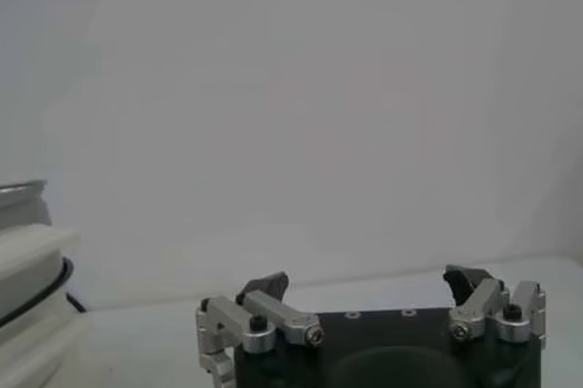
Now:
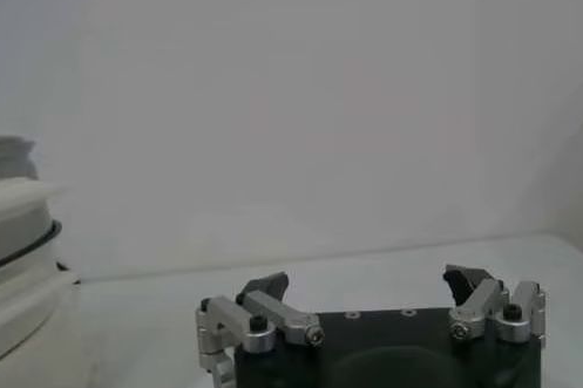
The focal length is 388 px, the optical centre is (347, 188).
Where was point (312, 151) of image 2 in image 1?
[320, 177]
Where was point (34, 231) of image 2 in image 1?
[46, 276]
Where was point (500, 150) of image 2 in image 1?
[509, 173]
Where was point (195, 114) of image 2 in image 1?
[202, 142]
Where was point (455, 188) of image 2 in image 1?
[464, 211]
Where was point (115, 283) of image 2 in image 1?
[123, 311]
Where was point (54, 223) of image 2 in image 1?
[65, 261]
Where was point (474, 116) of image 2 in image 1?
[482, 140]
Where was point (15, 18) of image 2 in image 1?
[24, 50]
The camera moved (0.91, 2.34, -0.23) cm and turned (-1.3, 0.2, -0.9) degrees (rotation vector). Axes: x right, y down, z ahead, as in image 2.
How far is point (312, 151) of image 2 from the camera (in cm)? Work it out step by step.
Match in image 1: (320, 177)
Lens distortion: small
With the camera's turn undone = (320, 177) rotated by (1.3, -0.2, 0.9) degrees = (319, 168)
Shift in y = 168 - 151 = 17 px
Pixels from centre = 168 - 188 = -20 px
Depth = (focal length * move down - pixels from centre * move ahead) / shift = (388 * 2.34 - (-20) * (-0.23)) / 17 = (907.92 - 4.6) / 17 = 903.32 / 17 = 53.1 cm
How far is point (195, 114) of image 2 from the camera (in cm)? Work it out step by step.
Match in image 1: (202, 142)
Lens distortion: small
With the camera's turn undone = (202, 142) rotated by (1.3, -0.2, 0.9) degrees = (201, 131)
Shift in y = 131 - 114 = 17 px
Pixels from centre = 131 - 188 = -57 px
Depth = (focal length * move down - pixels from centre * move ahead) / shift = (388 * 2.34 - (-57) * (-0.23)) / 17 = (907.92 - 13.11) / 17 = 894.81 / 17 = 52.6 cm
